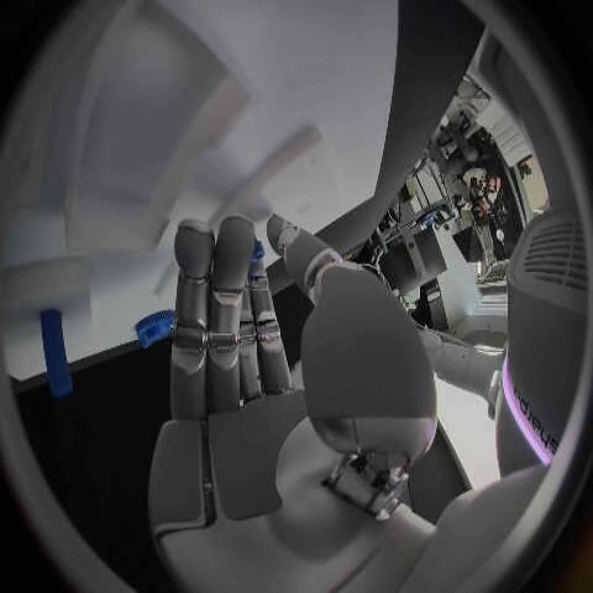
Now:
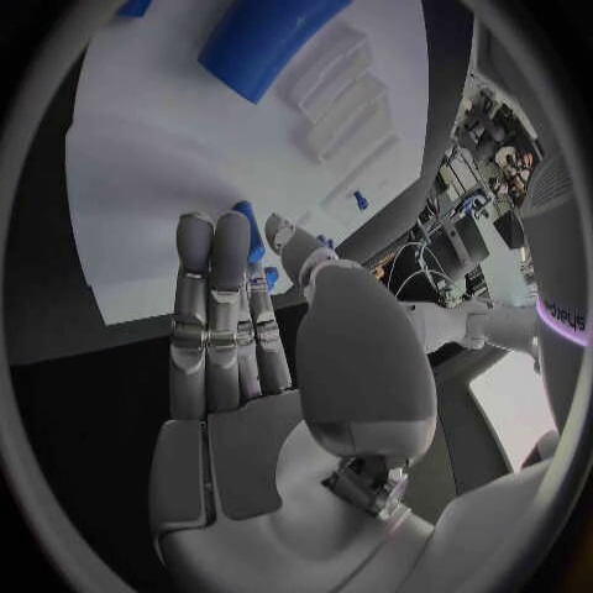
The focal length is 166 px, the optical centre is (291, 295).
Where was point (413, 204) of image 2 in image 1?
[366, 221]
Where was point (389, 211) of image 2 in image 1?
[331, 232]
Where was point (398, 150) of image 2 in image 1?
[328, 155]
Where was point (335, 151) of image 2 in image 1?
[154, 184]
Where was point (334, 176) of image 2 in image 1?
[187, 215]
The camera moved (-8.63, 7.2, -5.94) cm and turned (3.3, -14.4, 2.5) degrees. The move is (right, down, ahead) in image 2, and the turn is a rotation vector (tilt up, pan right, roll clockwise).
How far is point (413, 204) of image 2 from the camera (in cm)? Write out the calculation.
Match in image 1: (366, 221)
Lens distortion: too large to triangulate
Estimated depth ≈ 33.8 cm
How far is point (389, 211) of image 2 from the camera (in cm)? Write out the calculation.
Match in image 1: (331, 232)
Lens distortion: too large to triangulate
Estimated depth ≈ 31.5 cm
